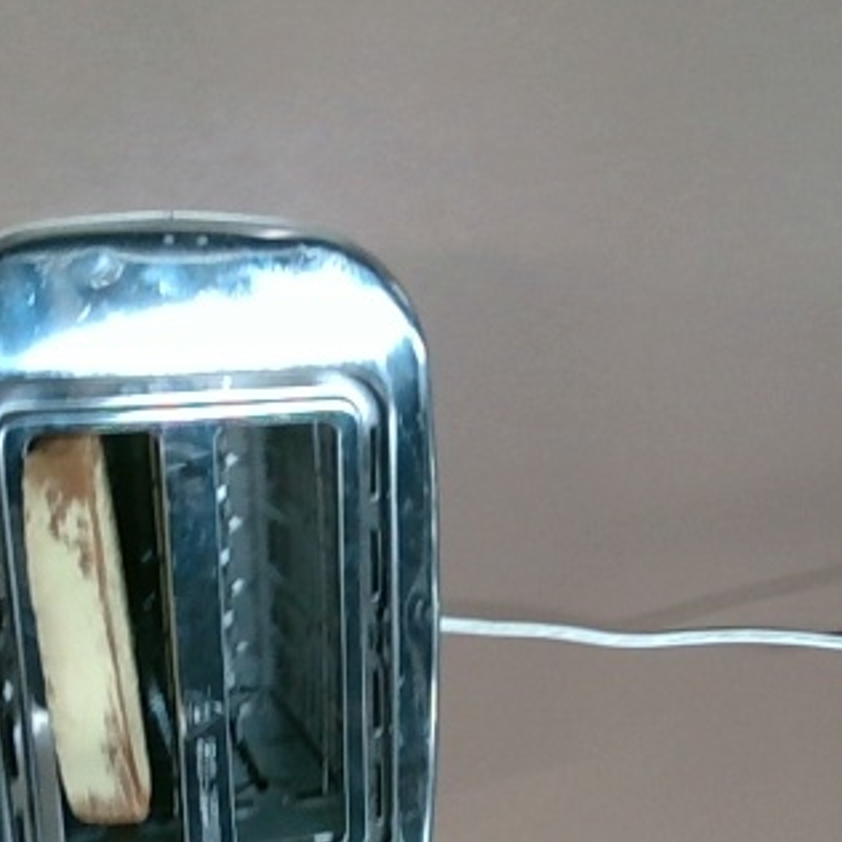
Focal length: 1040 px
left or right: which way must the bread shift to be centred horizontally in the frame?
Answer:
right
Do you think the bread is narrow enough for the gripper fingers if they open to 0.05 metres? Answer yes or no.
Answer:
yes
